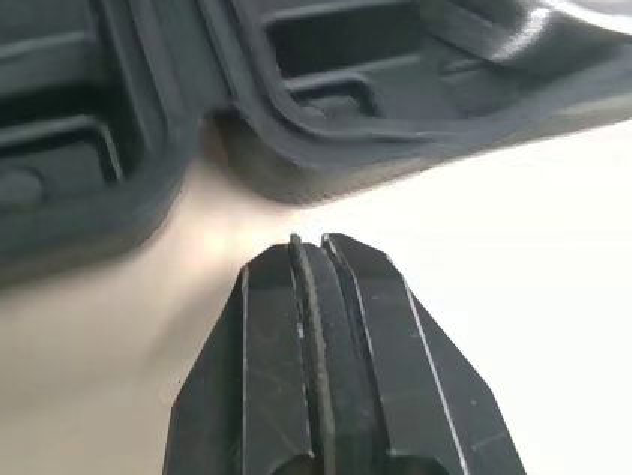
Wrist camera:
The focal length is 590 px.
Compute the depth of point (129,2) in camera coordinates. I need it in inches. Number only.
4.0

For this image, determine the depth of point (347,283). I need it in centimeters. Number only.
7.8

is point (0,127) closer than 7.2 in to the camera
yes

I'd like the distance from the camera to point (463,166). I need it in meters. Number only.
0.135

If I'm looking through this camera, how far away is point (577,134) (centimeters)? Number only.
14.5

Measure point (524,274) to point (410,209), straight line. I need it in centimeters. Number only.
2.9

